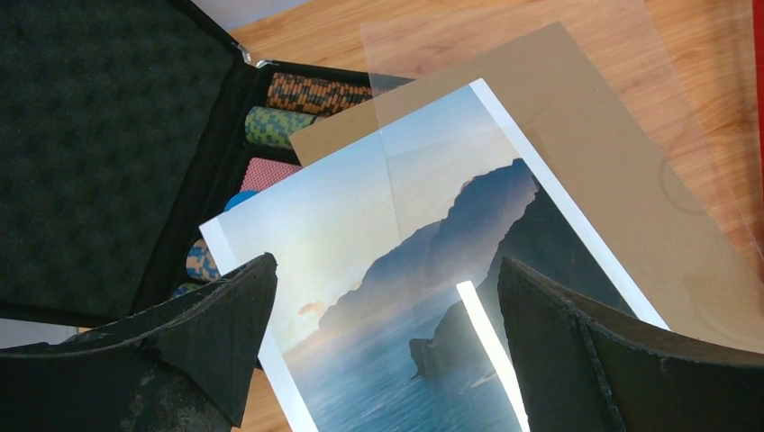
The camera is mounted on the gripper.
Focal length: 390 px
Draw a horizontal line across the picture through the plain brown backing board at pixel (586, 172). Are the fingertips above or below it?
The fingertips appear below the plain brown backing board at pixel (586, 172) in the picture.
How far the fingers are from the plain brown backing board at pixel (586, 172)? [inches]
Around 11.0 inches to the plain brown backing board at pixel (586, 172).
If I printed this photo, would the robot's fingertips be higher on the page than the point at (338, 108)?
No.
